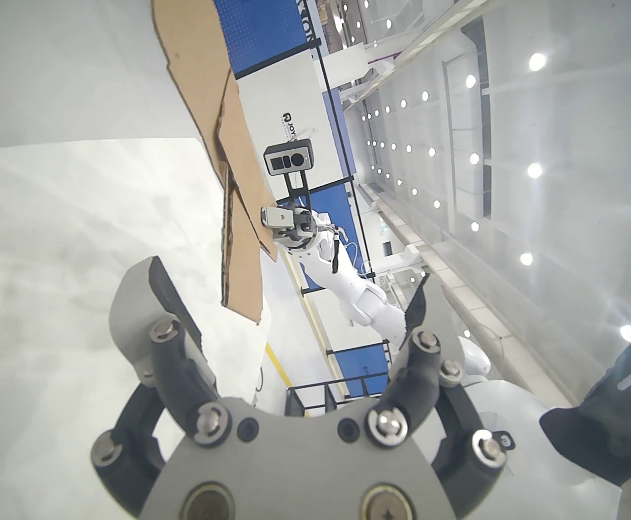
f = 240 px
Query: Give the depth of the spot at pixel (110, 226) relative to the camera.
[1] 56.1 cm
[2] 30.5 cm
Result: [2] 30.5 cm
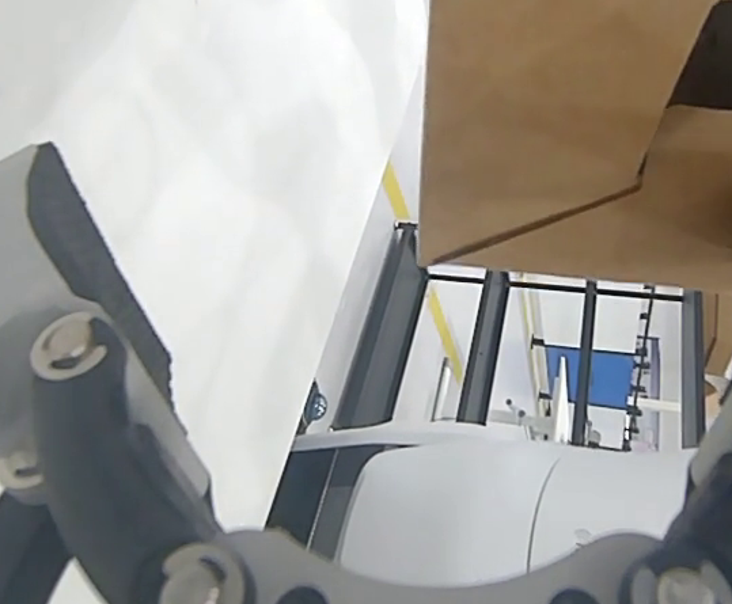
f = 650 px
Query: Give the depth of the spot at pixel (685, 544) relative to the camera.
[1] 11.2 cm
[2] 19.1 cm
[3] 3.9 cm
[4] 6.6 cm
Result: [4] 6.6 cm
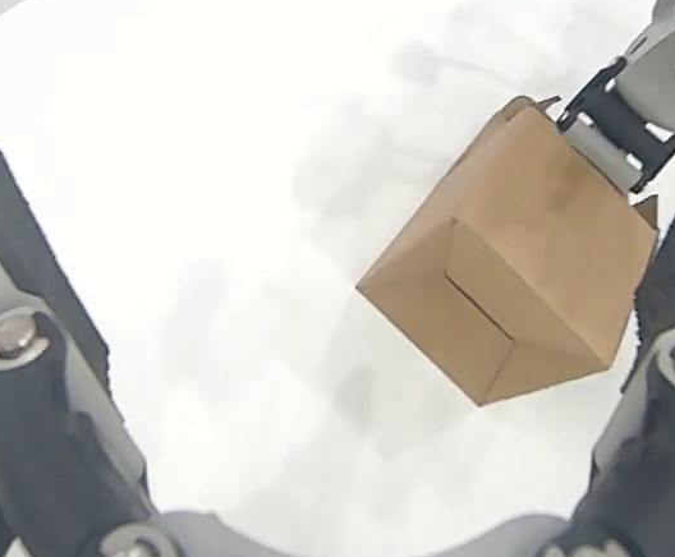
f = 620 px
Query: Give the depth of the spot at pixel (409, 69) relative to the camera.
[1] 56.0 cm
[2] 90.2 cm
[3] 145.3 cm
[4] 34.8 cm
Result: [4] 34.8 cm
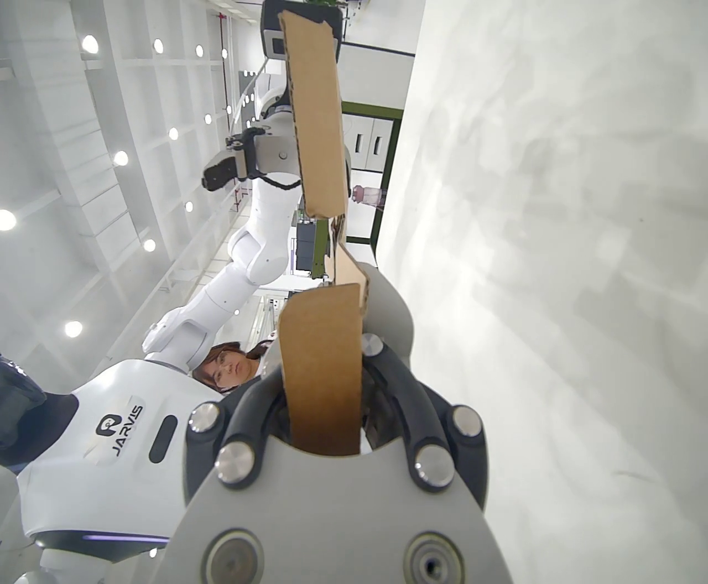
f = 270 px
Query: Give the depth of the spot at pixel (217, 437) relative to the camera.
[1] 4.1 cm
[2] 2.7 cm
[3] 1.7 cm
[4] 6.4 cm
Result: [4] 6.4 cm
